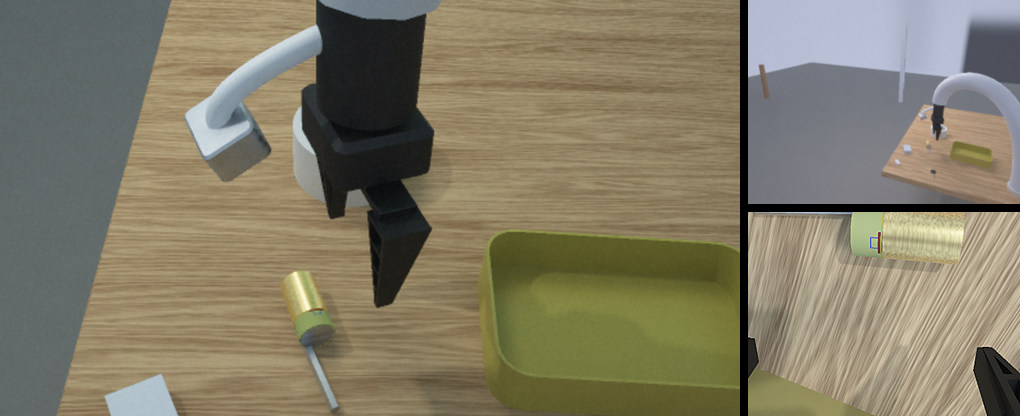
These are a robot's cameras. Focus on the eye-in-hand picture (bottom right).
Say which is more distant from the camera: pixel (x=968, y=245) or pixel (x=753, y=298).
Pixel (x=753, y=298).
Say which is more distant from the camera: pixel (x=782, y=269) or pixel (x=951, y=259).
Pixel (x=782, y=269).
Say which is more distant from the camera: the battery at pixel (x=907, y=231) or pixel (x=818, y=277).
Pixel (x=818, y=277).
